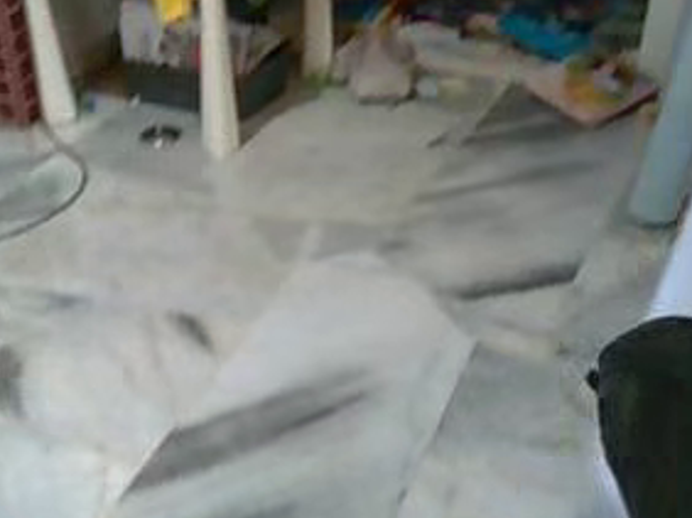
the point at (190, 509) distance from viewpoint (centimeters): 114.0
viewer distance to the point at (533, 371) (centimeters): 136.7
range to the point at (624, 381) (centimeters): 10.2
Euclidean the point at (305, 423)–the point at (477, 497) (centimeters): 23.7
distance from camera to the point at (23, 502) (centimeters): 114.0
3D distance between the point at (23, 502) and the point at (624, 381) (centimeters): 115.6
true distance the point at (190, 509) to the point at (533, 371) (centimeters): 51.3
